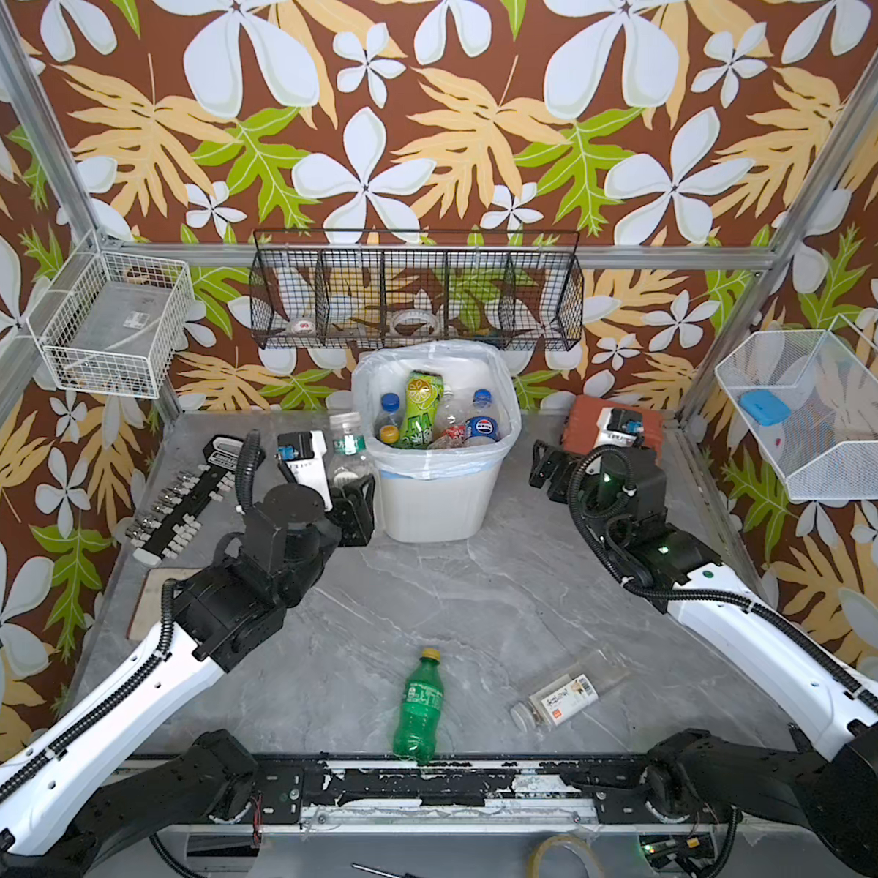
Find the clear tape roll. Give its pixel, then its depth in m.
(408, 322), 0.998 m
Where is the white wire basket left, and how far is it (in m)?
(111, 323), 0.863 m
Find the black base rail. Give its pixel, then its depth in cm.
(672, 787), 66.2 cm
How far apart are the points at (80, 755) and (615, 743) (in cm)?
71.7
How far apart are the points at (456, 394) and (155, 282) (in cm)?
57.3
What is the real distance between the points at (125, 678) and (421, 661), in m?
0.501
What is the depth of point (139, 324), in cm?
86.7
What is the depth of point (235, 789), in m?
0.649
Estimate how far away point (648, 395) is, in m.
1.234
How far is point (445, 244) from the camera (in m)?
0.936
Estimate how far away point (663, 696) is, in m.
0.845
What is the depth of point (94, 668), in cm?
87.7
